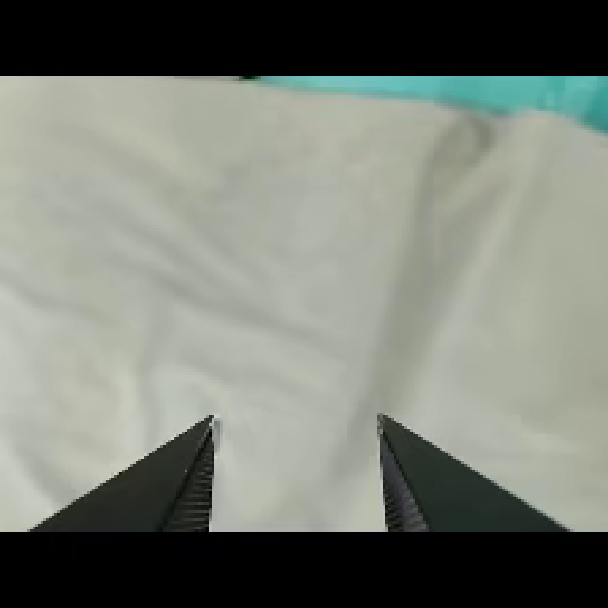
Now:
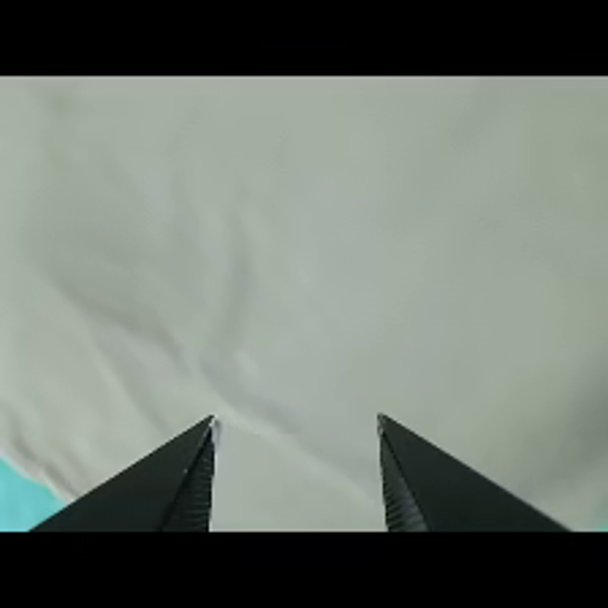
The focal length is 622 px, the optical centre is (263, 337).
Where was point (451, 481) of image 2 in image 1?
on the gripper
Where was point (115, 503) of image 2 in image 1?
on the gripper
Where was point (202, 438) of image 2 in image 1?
on the gripper
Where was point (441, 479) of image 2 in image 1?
on the gripper
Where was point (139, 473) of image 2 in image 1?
on the gripper
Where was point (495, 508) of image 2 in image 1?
on the gripper
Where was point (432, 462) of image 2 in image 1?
on the gripper
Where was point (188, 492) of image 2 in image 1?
on the gripper
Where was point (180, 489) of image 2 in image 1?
on the gripper
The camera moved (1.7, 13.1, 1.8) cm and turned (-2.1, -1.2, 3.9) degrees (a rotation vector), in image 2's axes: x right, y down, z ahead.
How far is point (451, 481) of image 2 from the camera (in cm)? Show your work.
In image 1: it moves with the camera, so can't triangulate
Depth by eye ≈ 12.7 cm
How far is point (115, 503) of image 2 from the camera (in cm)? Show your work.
In image 1: it moves with the camera, so can't triangulate
Depth by eye ≈ 11.3 cm
